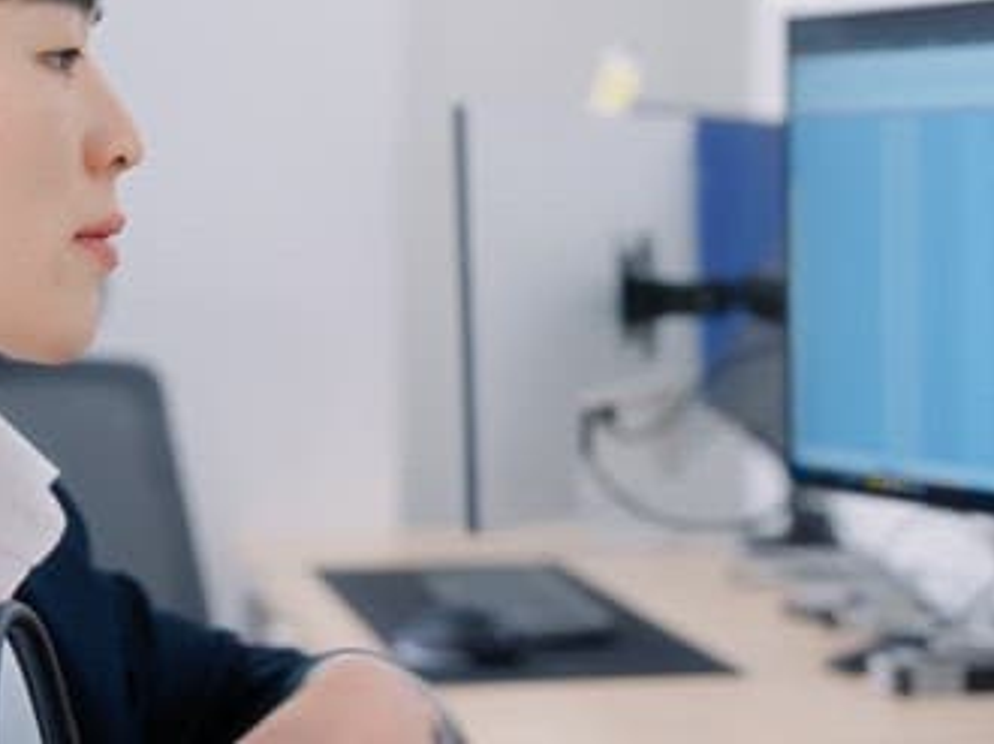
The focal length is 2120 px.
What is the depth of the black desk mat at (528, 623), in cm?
180.3
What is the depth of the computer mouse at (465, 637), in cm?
173.8
